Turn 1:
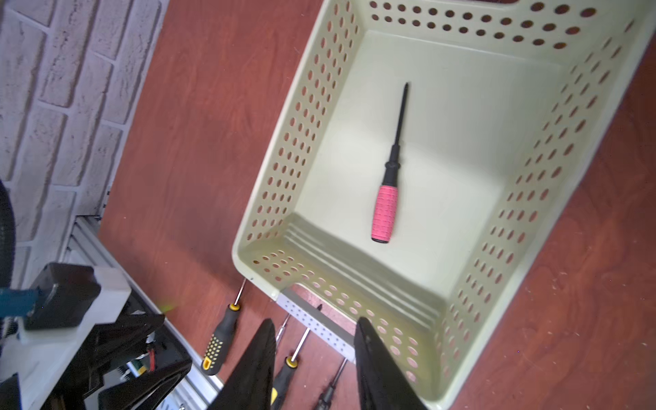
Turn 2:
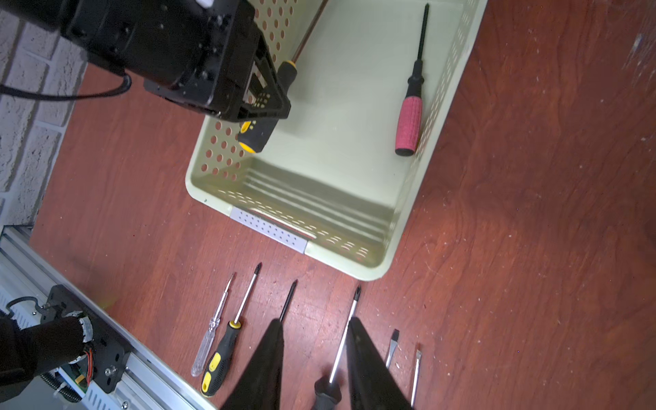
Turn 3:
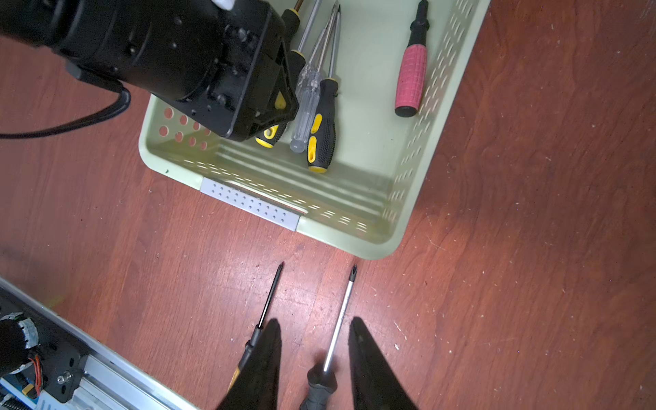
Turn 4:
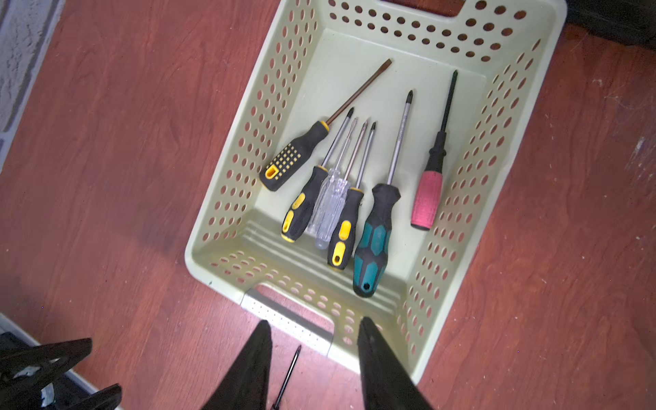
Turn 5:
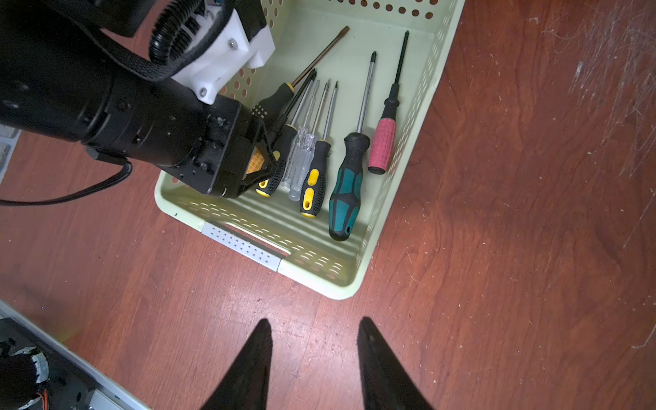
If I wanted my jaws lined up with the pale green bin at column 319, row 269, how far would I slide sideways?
left: 0.2 cm
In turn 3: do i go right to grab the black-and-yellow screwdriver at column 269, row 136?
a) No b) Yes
a)
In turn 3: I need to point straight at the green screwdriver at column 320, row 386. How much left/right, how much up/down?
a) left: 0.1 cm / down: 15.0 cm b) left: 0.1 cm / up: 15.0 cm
a)
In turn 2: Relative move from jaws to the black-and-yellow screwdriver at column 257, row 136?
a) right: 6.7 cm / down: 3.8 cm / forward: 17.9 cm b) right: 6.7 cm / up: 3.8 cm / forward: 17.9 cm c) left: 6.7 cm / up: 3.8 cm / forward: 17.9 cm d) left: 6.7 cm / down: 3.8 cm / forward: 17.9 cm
c)
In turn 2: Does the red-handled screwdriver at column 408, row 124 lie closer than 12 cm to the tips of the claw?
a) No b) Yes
a)
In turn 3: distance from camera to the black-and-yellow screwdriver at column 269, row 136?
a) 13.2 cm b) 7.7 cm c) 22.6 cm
c)
